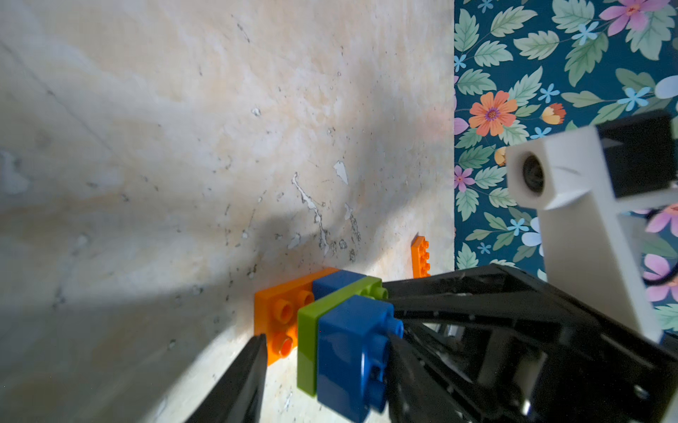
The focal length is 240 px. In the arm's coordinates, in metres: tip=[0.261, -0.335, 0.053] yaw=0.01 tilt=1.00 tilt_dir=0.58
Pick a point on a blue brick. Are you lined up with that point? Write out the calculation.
Blue brick: at (354, 328)
Where the gripper would land if it went straight down: (327, 346)
Gap right in the picture ≈ -0.004 m
Gap up in the picture ≈ 0.013 m
Picture right, in the arm's axes = (cos(yaw), sin(yaw)) = (cos(0.01), sin(0.01)) = (1.000, 0.010)
Picture up, in the arm's axes = (-sin(yaw), cos(yaw)) = (-0.010, 1.000)
Move = gap right × picture right + gap up × picture up = -0.004 × (1.000, 0.010) + 0.013 × (-0.010, 1.000) = (-0.004, 0.013) m
Goal = tip + move = (0.261, -0.335) + (-0.004, 0.013) = (0.257, -0.322) m
Length of the move = √((-0.004)² + 0.013²) = 0.014 m
Lined up (within 0.02 m)? 0.014 < 0.02, so yes
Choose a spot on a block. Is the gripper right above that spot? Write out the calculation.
Block: at (279, 301)
Where the gripper would land if it went straight down: (327, 346)
Gap right in the picture ≈ -0.001 m
Gap up in the picture ≈ 0.012 m
Picture right, in the arm's axes = (cos(yaw), sin(yaw)) = (cos(0.01), sin(0.01)) = (1.000, 0.010)
Picture up, in the arm's axes = (-sin(yaw), cos(yaw)) = (-0.010, 1.000)
Move = gap right × picture right + gap up × picture up = -0.001 × (1.000, 0.010) + 0.012 × (-0.010, 1.000) = (-0.001, 0.012) m
Goal = tip + move = (0.261, -0.335) + (-0.001, 0.012) = (0.260, -0.323) m
Length of the move = √((-0.001)² + 0.012²) = 0.012 m
Lined up (within 0.02 m)? 0.012 < 0.02, so yes
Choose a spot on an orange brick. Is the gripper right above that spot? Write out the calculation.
Orange brick: at (420, 245)
Where the gripper would land if it went straight down: (327, 346)
Gap right in the picture ≈ 0.242 m
Gap up in the picture ≈ 0.012 m
Picture right, in the arm's axes = (cos(yaw), sin(yaw)) = (cos(0.01), sin(0.01)) = (1.000, 0.010)
Picture up, in the arm's axes = (-sin(yaw), cos(yaw)) = (-0.010, 1.000)
Move = gap right × picture right + gap up × picture up = 0.242 × (1.000, 0.010) + 0.012 × (-0.010, 1.000) = (0.242, 0.014) m
Goal = tip + move = (0.261, -0.335) + (0.242, 0.014) = (0.503, -0.321) m
Length of the move = √(0.242² + 0.014²) = 0.242 m
Lined up (within 0.02 m)? 0.242 ≥ 0.02, so no
